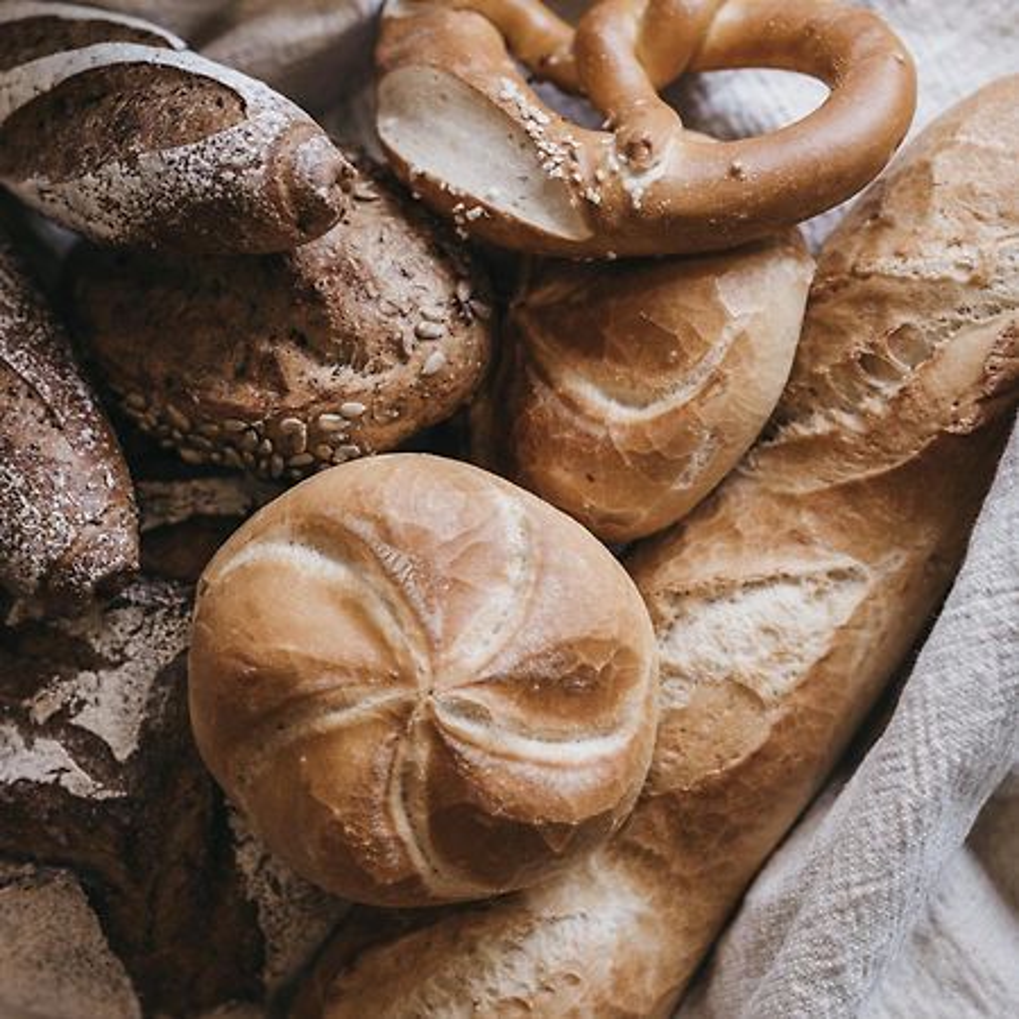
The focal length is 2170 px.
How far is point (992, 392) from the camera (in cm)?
51.4
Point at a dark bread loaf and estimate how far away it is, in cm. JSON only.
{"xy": [293, 340], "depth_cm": 50.9}
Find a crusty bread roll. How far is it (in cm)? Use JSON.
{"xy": [422, 680], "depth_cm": 46.4}
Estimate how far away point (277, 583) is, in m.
0.478
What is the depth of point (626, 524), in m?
0.529
